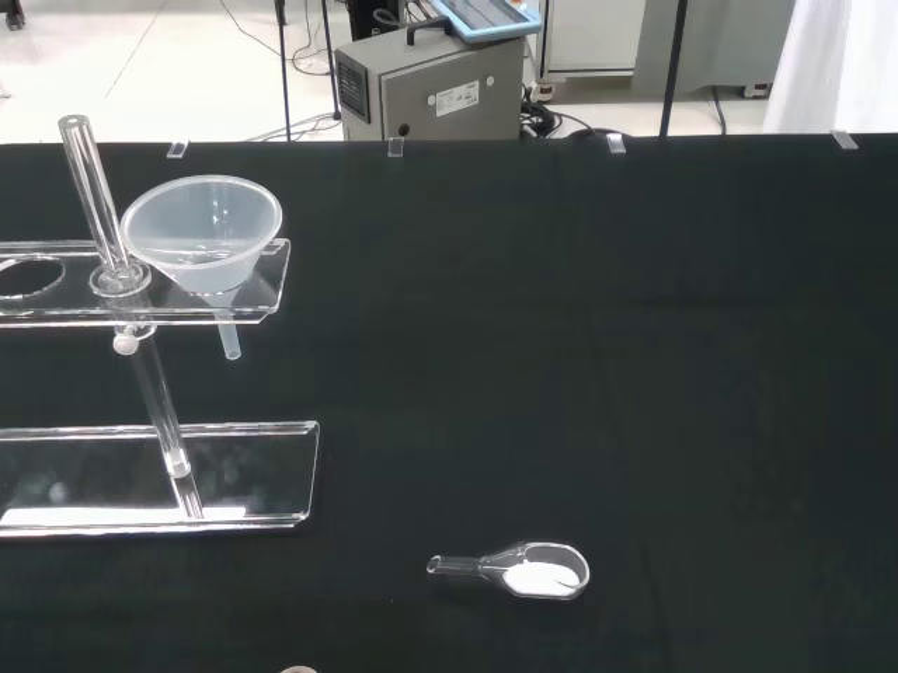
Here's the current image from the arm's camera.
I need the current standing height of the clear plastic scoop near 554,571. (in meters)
0.020 metres
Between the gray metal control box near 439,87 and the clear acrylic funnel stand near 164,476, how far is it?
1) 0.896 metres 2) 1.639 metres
2
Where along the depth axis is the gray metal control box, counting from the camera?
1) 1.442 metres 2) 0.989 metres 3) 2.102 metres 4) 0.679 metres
3
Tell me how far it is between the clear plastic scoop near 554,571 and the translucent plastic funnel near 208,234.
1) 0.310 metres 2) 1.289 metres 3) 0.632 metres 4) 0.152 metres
1
